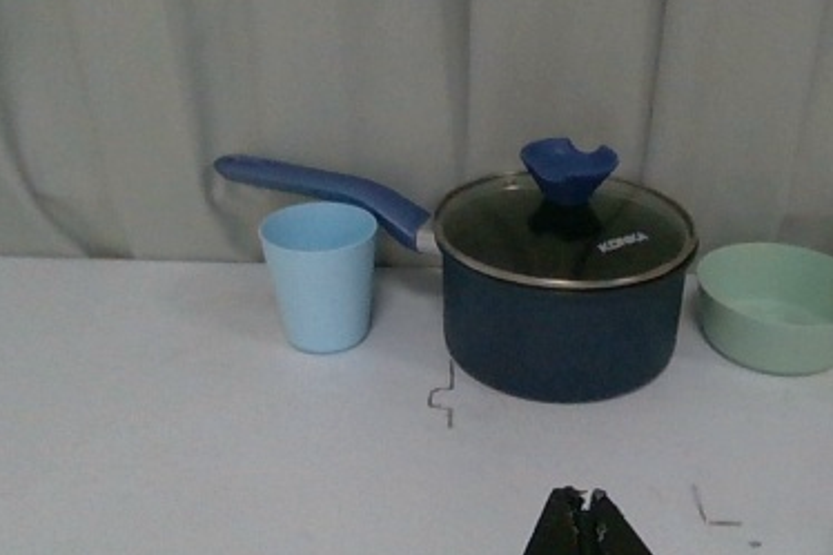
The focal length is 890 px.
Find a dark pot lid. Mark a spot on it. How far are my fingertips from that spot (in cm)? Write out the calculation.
Where the fingertips would meet: pixel (558, 496), depth ≈ 10.2 cm
Dark pot lid: pixel (655, 230), depth ≈ 56.5 cm
Ahead = object depth − fingertip depth = 56.5 − 10.2 = 46.3 cm
Right of the fingertips ≈ 10.3 cm
Down from the fingertips ≈ -7.1 cm
Straight-line distance = √(ahead² + right² + down²) = √(46.3² + 10.3² + (-7.1)²) = 48.0 cm
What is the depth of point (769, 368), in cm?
59.8
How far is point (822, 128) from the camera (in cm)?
62.8
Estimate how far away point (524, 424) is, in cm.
55.0
